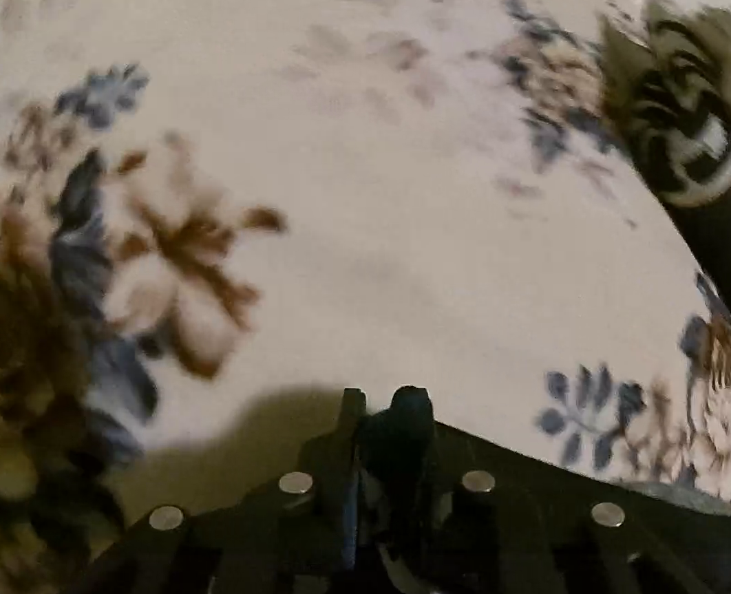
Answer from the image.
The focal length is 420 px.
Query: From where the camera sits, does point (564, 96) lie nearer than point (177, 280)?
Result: No.
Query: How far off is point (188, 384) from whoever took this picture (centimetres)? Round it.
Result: 13
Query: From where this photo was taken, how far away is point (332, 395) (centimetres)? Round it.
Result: 15
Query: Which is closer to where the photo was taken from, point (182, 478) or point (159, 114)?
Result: point (182, 478)
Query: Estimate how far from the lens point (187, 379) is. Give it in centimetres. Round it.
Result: 13
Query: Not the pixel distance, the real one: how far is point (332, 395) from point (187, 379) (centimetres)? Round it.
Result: 5
